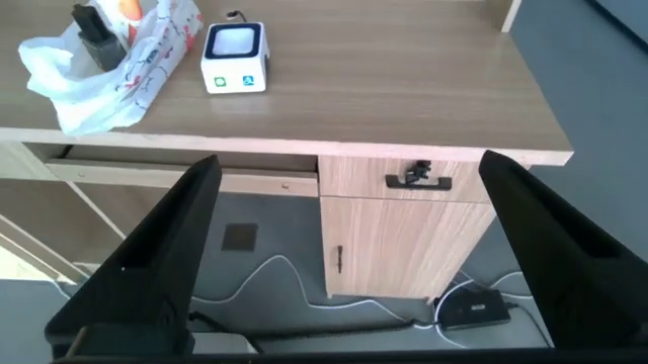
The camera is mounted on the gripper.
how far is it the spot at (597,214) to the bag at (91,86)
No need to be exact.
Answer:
Roughly 147 centimeters.
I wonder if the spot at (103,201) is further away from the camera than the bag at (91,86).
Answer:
Yes.
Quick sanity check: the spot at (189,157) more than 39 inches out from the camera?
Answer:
No.
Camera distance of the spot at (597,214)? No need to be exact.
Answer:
Roughly 113 centimeters.
